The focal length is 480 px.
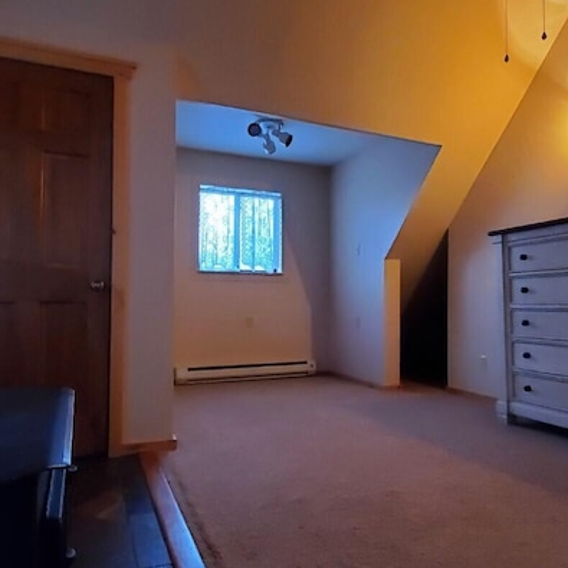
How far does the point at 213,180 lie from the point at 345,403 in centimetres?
259

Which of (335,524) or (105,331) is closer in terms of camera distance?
(335,524)

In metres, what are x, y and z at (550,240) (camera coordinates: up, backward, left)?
(0.25, -2.69, -1.54)

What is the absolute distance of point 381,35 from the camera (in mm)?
2946

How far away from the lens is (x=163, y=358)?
2563 mm

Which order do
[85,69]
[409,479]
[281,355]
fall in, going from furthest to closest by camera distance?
1. [281,355]
2. [85,69]
3. [409,479]

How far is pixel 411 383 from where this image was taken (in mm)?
4677

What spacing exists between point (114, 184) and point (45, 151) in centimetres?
33

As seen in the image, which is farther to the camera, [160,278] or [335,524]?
[160,278]

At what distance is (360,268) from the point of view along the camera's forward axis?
15.7 feet

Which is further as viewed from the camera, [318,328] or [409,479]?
[318,328]

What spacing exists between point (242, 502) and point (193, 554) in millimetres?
404

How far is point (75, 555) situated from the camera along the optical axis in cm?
134

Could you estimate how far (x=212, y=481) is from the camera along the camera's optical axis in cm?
210

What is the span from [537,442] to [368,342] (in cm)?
216

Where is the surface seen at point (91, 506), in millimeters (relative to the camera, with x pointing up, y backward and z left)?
(-838, -1852, 716)

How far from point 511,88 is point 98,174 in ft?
9.73

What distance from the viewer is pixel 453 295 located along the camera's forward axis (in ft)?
13.9

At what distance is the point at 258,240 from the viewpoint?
5.14m

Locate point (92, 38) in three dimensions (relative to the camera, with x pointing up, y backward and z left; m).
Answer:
(1.19, -2.44, 0.92)

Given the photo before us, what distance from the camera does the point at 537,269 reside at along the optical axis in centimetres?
277

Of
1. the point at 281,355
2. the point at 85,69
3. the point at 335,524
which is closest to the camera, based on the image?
the point at 335,524

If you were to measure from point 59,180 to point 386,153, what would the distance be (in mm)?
2903
